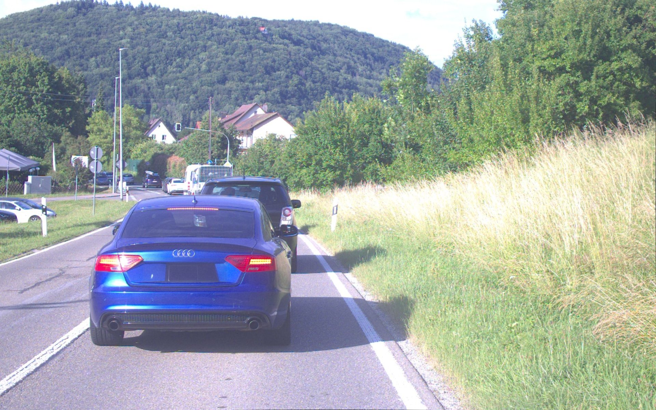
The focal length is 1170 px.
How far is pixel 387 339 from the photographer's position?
37.7 ft

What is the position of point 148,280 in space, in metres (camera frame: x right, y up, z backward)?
(-1.49, -0.66, -9.83)

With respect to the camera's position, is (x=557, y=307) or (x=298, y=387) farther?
(x=557, y=307)

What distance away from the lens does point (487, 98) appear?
111ft

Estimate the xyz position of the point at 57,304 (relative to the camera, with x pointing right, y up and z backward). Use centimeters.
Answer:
(-329, -127, -1437)

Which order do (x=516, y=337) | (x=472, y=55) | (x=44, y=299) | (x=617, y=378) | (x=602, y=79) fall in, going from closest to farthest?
(x=617, y=378), (x=516, y=337), (x=44, y=299), (x=602, y=79), (x=472, y=55)

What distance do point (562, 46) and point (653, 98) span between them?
5266 millimetres

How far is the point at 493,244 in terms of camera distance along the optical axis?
17.3 m

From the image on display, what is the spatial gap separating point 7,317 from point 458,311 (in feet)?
16.5

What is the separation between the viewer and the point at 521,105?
108 feet

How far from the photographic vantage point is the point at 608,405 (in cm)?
710

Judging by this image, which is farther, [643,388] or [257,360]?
[257,360]

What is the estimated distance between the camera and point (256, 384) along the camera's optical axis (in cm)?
891

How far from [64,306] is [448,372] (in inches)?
248

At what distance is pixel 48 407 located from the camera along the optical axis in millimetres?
7905

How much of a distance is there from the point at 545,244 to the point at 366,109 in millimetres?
59249

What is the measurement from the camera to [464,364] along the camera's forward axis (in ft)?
30.1

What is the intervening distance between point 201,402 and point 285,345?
2.38m

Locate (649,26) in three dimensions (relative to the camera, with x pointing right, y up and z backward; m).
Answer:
(12.46, 6.68, -45.08)

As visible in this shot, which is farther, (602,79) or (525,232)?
(602,79)

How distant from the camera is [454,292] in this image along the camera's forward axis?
1285 centimetres

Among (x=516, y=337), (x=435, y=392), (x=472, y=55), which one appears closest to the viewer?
(x=435, y=392)

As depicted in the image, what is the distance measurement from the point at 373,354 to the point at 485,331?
1014 mm
